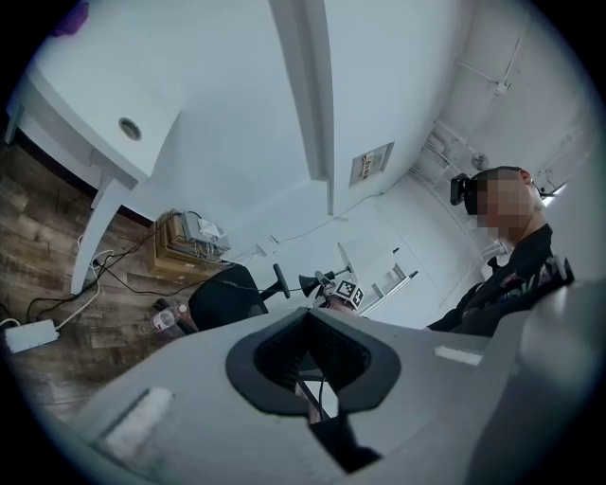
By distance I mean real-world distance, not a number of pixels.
- How far are point (295,270) and point (418,146) from each other?
- The distance is about 225.3 cm.
- Camera-to-point (247,226) range?
- The camera is 133.6 cm from point (247,226).
- Give me the depth of point (348,144).
- 91.9 cm.
- Point (295,270) and point (201,190): which of them is farther from the lens?
- Probably point (295,270).
- Give the depth of point (418,146) relative to the camera.
- Point (418,146) sits about 136.6 cm away.
- Tell me how far into the scene point (180,178) sits, measured from the camera.
- 65.6 cm or so.
- Need depth of point (288,142) from the camera.
- Its depth is about 84.9 cm.
- Point (348,144) from point (247,226), distance?
- Roughly 112.9 cm.
